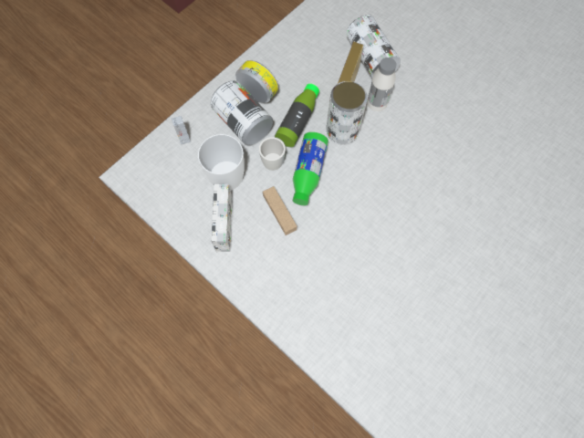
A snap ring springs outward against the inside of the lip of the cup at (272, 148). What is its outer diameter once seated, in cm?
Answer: 4.3 centimeters
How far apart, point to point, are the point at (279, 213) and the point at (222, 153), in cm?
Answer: 16.2 centimeters
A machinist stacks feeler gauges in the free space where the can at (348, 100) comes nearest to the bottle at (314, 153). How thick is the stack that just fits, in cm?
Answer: 1.6 centimeters
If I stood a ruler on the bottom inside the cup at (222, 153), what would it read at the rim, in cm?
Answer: 8.8 centimeters
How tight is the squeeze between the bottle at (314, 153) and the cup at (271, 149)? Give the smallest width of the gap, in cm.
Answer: 2.5 centimeters
